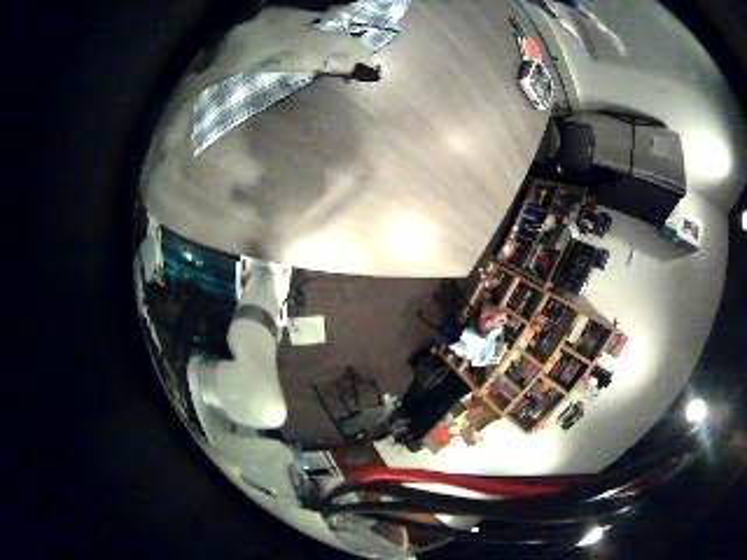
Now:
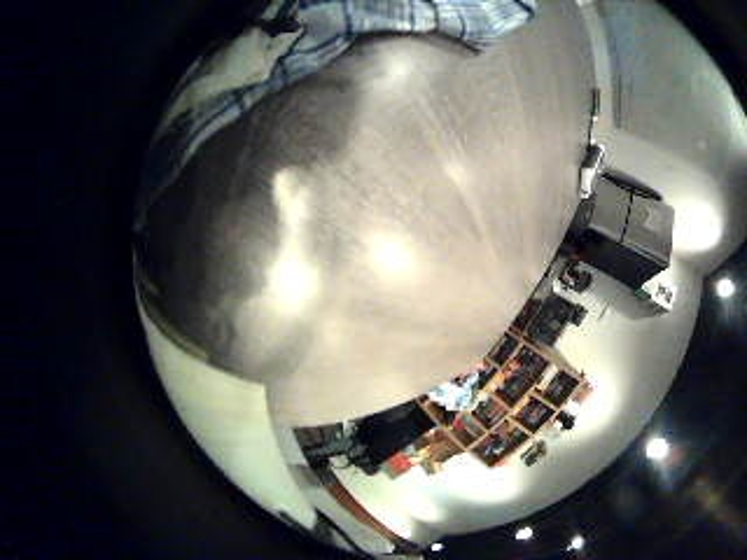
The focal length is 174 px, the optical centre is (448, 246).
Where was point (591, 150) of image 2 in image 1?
[524, 64]
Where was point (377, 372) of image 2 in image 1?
[323, 199]
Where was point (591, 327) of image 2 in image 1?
[617, 272]
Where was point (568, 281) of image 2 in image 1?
[586, 225]
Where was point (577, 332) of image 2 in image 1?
[603, 277]
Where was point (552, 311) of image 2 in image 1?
[573, 258]
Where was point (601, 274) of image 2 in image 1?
[620, 215]
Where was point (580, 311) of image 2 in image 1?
[603, 255]
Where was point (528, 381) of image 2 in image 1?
[558, 334]
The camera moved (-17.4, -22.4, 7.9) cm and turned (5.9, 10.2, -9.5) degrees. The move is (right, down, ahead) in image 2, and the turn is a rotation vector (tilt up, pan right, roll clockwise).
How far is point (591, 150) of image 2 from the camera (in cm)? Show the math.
Same point in image 1: (524, 64)
Lens distortion: too large to triangulate
Depth by eye ≈ 40.3 cm
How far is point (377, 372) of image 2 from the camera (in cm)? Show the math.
Same point in image 1: (323, 199)
Lens distortion: too large to triangulate
Depth by eye ≈ 14.7 cm
